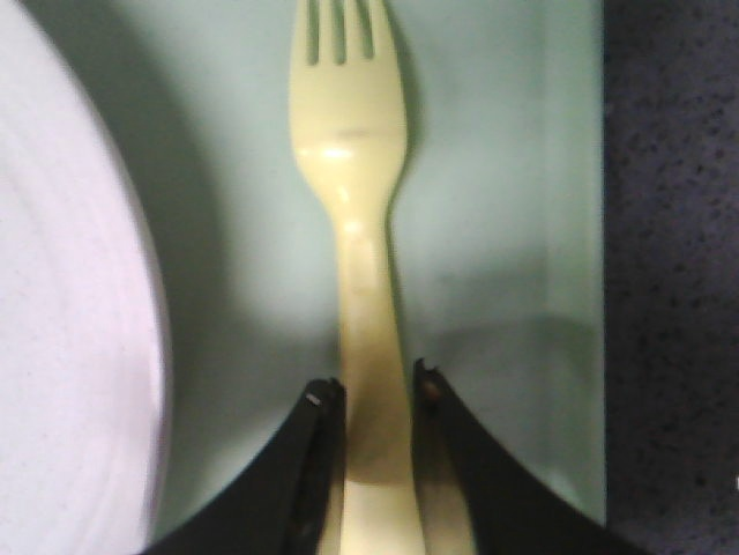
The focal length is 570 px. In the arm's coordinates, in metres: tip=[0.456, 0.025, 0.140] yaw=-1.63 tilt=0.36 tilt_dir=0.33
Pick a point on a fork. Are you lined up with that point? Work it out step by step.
Fork: pixel (348, 109)
Spot straight below the gripper: (386, 405)
Offset right in the image ≈ -0.007 m
Offset up in the image ≈ 0.066 m
Image right, in the arm's axes = (cos(yaw), sin(yaw)) = (cos(-1.63), sin(-1.63)) = (-0.059, -0.998)
Image up, in the arm's axes = (-sin(yaw), cos(yaw)) = (0.998, -0.059)
Move = offset right × image right + offset up × image up = -0.007 × (-0.059, -0.998) + 0.066 × (0.998, -0.059) = (0.066, 0.003) m
Goal = tip + move = (0.456, 0.025) + (0.066, 0.003) = (0.522, 0.028) m
Length of the move = √(0.066² + 0.003²) = 0.066 m
Lined up (within 0.02 m)? 0.066 ≥ 0.02, so no
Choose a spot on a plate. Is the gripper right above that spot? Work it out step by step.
Plate: pixel (83, 338)
Spot straight below the gripper: (386, 405)
Offset right in the image ≈ -0.076 m
Offset up in the image ≈ 0.015 m
Image right, in the arm's axes = (cos(yaw), sin(yaw)) = (cos(-1.63), sin(-1.63)) = (-0.059, -0.998)
Image up, in the arm's axes = (-sin(yaw), cos(yaw)) = (0.998, -0.059)
Move = offset right × image right + offset up × image up = -0.076 × (-0.059, -0.998) + 0.015 × (0.998, -0.059) = (0.019, 0.075) m
Goal = tip + move = (0.456, 0.025) + (0.019, 0.075) = (0.475, 0.100) m
Length of the move = √(0.019² + 0.075²) = 0.077 m
Lined up (within 0.02 m)? 0.077 ≥ 0.02, so no
